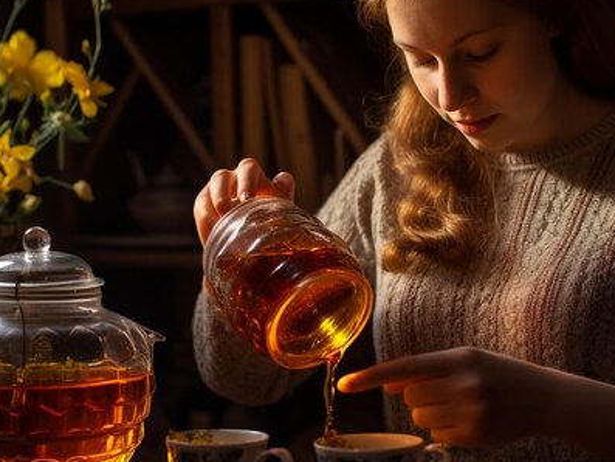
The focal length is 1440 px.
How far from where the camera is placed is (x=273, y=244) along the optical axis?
127 centimetres

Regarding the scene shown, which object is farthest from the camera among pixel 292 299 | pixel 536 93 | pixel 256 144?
pixel 256 144

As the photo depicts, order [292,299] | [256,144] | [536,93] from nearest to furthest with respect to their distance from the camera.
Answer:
[292,299] → [536,93] → [256,144]

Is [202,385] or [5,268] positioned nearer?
[5,268]

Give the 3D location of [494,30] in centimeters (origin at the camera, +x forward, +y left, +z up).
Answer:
(149, -20, 21)

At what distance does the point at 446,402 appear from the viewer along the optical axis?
1.23m

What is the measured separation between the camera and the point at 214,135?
2.54 meters

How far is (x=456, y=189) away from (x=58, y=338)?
0.58 metres

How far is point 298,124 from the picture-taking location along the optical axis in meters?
2.51

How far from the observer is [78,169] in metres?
2.74

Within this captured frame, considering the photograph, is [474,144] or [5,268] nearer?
[5,268]

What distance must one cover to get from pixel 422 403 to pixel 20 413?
0.35m

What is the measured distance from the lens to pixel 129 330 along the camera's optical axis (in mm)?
1370

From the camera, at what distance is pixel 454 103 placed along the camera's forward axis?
1480 millimetres

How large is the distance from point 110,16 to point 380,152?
999 millimetres

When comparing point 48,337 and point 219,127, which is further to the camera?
point 219,127

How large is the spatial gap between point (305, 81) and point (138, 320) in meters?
0.63

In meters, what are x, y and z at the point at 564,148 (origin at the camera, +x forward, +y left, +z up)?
(1.68, -0.30, 0.10)

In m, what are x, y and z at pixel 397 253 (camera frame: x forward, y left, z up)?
(1.69, -0.11, -0.03)

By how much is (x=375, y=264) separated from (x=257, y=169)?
1.13 ft

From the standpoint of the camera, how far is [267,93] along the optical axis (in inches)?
99.6

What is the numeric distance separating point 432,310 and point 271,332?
41cm

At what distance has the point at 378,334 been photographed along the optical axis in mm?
1702
